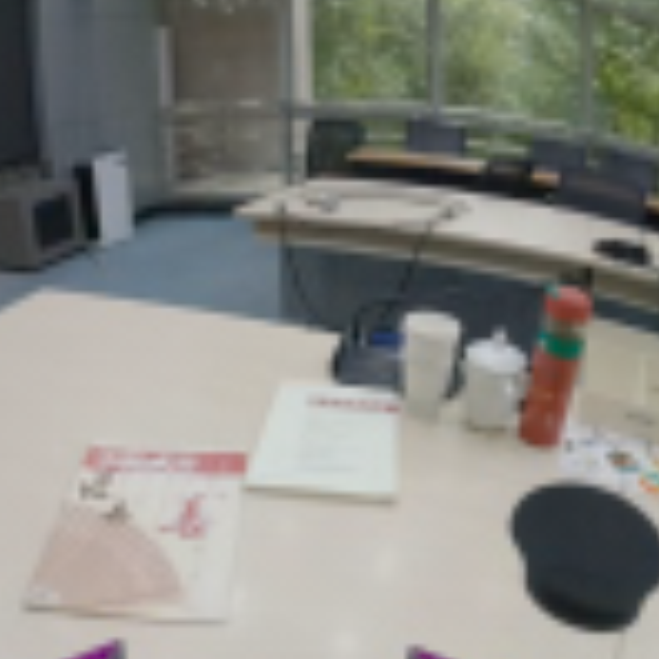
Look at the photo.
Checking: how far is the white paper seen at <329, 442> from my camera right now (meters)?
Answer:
0.762 m
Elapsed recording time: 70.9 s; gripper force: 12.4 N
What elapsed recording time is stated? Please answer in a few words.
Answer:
70.9 s
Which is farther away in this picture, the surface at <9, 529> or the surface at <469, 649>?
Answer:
The surface at <9, 529>
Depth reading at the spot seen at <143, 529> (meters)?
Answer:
0.599 m
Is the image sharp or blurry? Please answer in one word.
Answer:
Blurry
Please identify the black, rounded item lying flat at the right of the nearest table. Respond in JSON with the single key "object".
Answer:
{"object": "mouse pad"}
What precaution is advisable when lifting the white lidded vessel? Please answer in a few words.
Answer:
Keep it upright and level.
